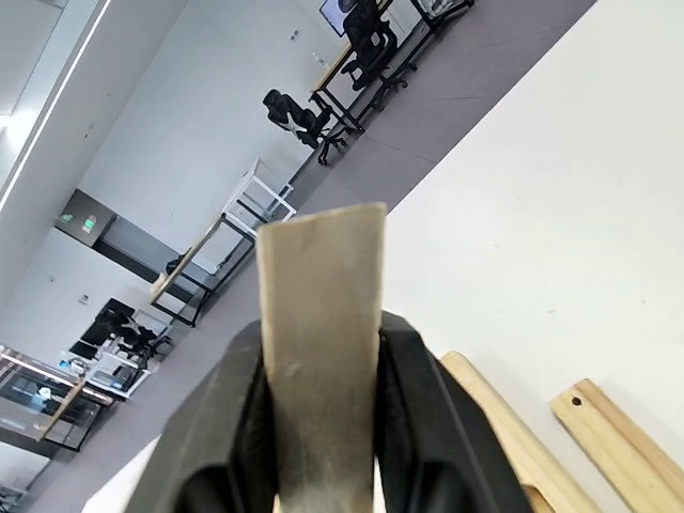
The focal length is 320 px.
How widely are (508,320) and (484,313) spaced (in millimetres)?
20

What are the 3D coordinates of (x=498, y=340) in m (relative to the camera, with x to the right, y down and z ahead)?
(0.116, 0.040, 0.232)

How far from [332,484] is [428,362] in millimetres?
35

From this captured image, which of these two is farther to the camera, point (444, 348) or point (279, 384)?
point (444, 348)

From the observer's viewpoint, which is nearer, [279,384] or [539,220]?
[279,384]

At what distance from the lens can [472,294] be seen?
0.888 ft

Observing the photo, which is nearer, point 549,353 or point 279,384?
point 279,384

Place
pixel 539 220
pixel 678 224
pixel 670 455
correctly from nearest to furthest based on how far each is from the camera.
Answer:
1. pixel 670 455
2. pixel 678 224
3. pixel 539 220

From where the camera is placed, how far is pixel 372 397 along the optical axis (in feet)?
0.22

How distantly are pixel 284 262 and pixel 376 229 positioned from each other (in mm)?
19

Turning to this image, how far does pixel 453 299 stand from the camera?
28.2 cm

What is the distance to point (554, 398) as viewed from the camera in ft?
0.60

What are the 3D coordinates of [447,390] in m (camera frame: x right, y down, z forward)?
(0.021, 0.020, 0.061)

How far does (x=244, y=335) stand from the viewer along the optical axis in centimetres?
7.6

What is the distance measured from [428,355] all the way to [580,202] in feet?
0.83

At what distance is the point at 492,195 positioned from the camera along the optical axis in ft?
1.04

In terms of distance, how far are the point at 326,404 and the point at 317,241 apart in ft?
0.11

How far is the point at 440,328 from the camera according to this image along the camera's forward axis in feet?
0.90

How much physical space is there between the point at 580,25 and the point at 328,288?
0.48 metres

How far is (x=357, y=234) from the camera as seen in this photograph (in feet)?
0.21

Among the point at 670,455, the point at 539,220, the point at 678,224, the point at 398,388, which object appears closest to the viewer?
the point at 398,388

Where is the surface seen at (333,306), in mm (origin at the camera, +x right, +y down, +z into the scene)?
(-1, 4, 65)

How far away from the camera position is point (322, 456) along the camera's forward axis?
0.07 meters
